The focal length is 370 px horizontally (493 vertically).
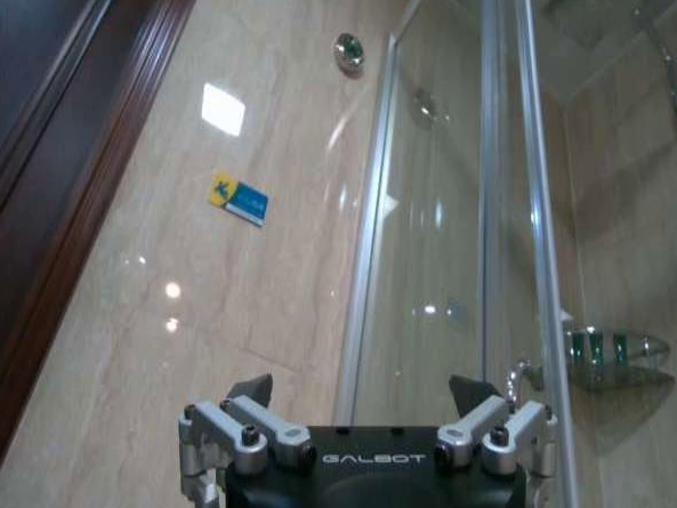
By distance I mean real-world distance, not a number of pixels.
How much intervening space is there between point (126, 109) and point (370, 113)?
591 millimetres

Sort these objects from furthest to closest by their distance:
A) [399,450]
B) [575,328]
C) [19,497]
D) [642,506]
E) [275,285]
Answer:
[575,328]
[642,506]
[275,285]
[19,497]
[399,450]

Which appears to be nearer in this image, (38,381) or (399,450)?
(399,450)

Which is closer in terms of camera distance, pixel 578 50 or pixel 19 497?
pixel 19 497

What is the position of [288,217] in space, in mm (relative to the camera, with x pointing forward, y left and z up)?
(836, 109, 60)

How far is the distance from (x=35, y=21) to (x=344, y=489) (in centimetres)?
103.0

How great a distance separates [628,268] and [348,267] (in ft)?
2.92

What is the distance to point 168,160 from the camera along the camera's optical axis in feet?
2.50

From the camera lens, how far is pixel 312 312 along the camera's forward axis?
0.80 m

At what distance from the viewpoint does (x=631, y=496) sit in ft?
3.01

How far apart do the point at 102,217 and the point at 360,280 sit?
512mm

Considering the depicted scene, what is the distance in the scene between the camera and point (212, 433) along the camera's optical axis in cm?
14.4

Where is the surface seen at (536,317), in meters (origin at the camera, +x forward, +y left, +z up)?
(0.446, -0.240, -0.058)

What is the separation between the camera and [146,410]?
0.62 m

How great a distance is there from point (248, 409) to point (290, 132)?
31.55 inches

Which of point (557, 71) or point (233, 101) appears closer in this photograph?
point (233, 101)

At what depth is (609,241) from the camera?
120.2cm

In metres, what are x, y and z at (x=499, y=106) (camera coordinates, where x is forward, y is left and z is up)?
(0.580, -0.251, 0.171)

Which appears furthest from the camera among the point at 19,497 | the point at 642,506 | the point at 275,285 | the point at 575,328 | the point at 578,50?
the point at 578,50

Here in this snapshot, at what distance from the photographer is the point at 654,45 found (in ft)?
4.08

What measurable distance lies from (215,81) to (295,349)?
490 mm

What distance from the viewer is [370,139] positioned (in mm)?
1006

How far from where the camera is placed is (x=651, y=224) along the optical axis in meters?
1.09
